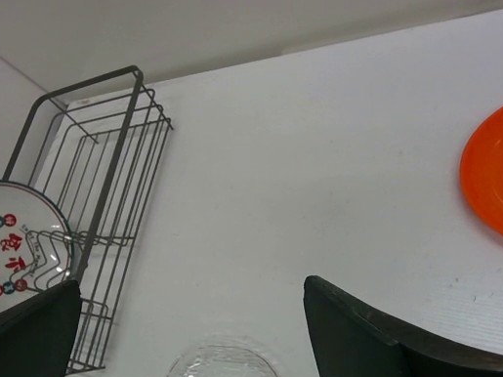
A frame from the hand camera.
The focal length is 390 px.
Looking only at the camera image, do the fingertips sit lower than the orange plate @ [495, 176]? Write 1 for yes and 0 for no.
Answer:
1.
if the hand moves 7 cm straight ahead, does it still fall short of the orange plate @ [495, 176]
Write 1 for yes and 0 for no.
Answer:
1
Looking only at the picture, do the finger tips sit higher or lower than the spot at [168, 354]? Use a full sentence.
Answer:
The finger tips are higher in the picture.
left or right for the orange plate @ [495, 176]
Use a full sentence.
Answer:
To bring the tool in line with the orange plate @ [495, 176], nudge it right.
